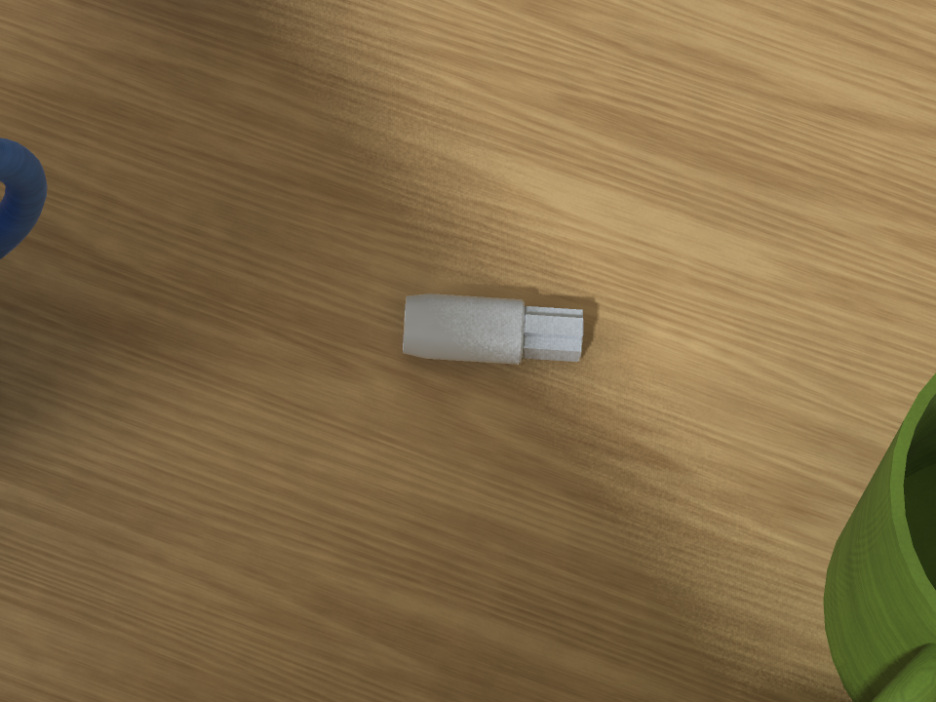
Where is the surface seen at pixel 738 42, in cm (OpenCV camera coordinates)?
(7.3, -8.3, 74.7)

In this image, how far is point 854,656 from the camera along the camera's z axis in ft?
2.171

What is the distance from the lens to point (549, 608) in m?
0.681

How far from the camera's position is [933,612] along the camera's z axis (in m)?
0.601

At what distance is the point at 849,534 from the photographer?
660 millimetres

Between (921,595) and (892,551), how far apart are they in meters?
0.014

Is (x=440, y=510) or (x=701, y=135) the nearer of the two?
(x=440, y=510)

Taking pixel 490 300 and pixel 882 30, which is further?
pixel 882 30

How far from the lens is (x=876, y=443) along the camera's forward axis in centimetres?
70.4

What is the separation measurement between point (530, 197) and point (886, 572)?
0.159m

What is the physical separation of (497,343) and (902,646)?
13.3cm

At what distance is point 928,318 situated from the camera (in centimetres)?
71.8

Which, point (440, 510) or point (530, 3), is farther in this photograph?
point (530, 3)

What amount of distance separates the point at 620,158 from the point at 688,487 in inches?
3.67

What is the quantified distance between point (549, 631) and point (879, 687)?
3.22 inches

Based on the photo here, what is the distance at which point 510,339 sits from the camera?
2.284ft

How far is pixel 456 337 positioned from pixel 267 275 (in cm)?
5.4

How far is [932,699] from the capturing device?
23.80 inches

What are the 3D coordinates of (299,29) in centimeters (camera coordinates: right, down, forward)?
(-4.5, -8.6, 74.1)

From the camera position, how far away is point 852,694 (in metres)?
0.674

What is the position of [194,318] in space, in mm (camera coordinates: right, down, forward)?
(-70, -8, 706)
